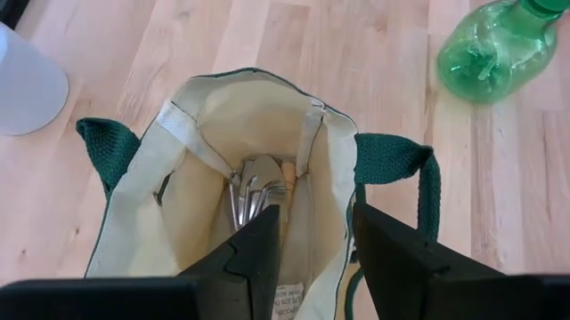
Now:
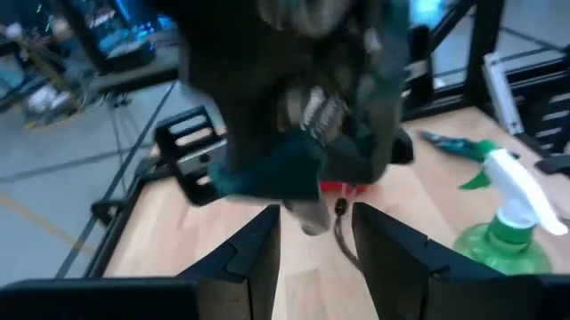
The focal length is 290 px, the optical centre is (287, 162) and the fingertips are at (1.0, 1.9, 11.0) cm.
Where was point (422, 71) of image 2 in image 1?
out of view
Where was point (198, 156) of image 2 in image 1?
out of view
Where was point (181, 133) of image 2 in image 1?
out of view
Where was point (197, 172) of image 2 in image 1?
out of view
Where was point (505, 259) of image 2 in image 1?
[518, 34]
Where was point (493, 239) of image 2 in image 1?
[520, 8]
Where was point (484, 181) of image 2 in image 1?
out of view
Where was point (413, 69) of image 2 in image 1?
out of view
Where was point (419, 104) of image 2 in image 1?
out of view
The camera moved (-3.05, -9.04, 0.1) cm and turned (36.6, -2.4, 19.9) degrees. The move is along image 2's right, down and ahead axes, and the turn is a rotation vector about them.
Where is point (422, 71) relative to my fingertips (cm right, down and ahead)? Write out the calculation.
Same point in image 1: out of view, so can't triangulate
Depth ≈ 19.5 cm
Right of the camera = (x - centre x) · depth / focal length = (422 - 287) · 19.5 / 290 = 9.1 cm
Down from the camera = (y - centre y) · depth / focal length = (71 - 162) · 19.5 / 290 = -6.1 cm
From the fingertips = (right, down, depth) - fingertips = (9.1, -6.1, 19.5) - (1.0, 1.9, 11.0) = (8.1, -8.0, 8.5) cm
Between the fingers? no
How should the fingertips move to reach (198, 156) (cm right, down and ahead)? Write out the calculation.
Same point in image 1: out of view, so can't triangulate
Depth ≈ 17.4 cm
Right of the camera = (x - centre x) · depth / focal length = (198 - 287) · 17.4 / 290 = -5.3 cm
Down from the camera = (y - centre y) · depth / focal length = (156 - 162) · 17.4 / 290 = -0.4 cm
From the fingertips = (right, down, depth) - fingertips = (-5.3, -0.4, 17.4) - (1.0, 1.9, 11.0) = (-6.3, -2.3, 6.4) cm
Between the fingers? no
